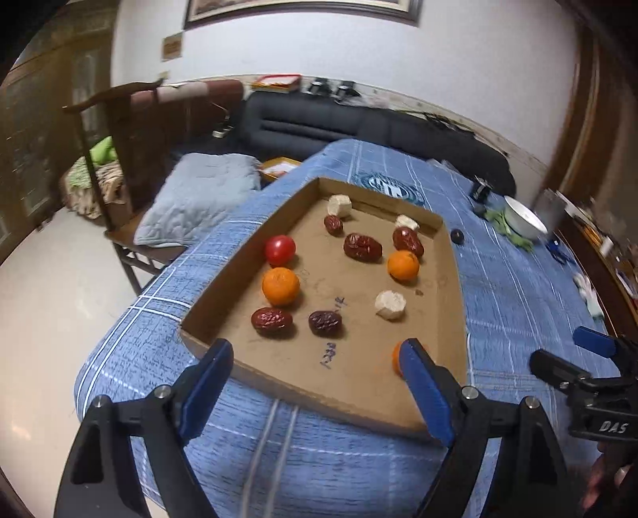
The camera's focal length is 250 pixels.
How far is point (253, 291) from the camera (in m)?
0.22
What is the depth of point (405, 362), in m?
0.10
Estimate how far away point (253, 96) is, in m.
1.27
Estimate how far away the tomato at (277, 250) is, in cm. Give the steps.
Physical span ≈ 3.0 cm
Edges: (264, 250), (295, 250)
Span in the image = 295 - 264 = 31 px
Distance from the camera = focal length · physical span / span in the image = 250 · 3.0 / 31 = 24.2 cm
